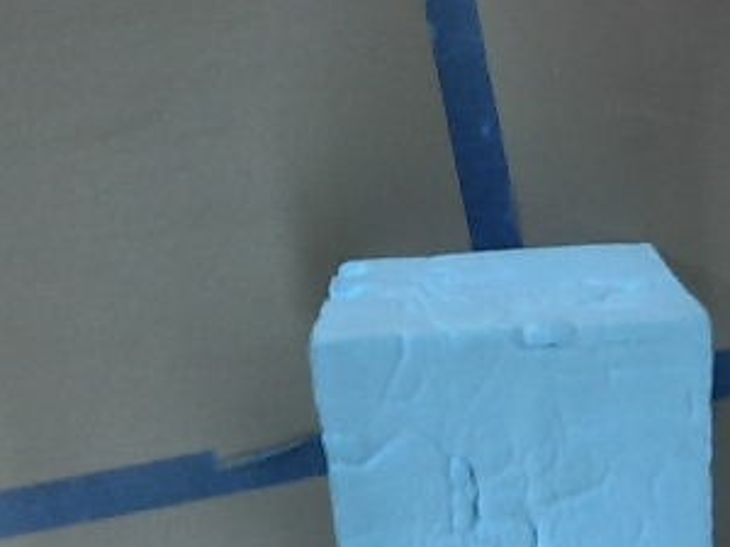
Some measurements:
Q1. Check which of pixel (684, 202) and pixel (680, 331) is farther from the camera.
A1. Pixel (684, 202)

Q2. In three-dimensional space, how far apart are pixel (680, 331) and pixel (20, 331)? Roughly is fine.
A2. 13 cm

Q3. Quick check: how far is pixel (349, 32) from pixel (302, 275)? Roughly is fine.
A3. 5 cm

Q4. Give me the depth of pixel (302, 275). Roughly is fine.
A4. 22 cm

